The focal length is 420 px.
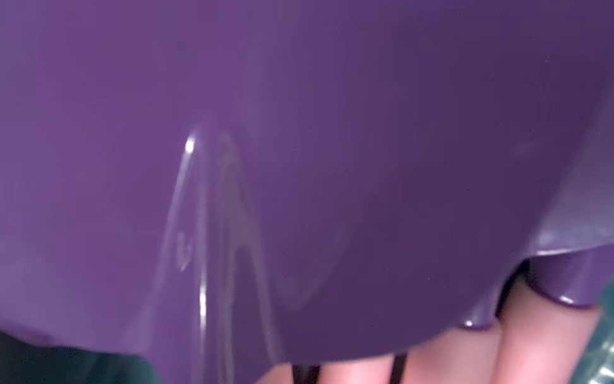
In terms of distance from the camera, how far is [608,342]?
0.440ft

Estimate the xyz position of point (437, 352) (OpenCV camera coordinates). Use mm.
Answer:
(28, 34, 102)

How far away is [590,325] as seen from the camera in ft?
0.366

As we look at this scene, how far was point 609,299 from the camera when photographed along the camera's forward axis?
128 millimetres

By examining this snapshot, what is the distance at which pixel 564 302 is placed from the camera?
0.108 m

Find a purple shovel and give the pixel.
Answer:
(222, 101)

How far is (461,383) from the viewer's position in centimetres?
10.4

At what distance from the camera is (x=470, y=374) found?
104mm

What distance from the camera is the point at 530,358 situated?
0.110m

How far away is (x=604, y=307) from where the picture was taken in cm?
12.9
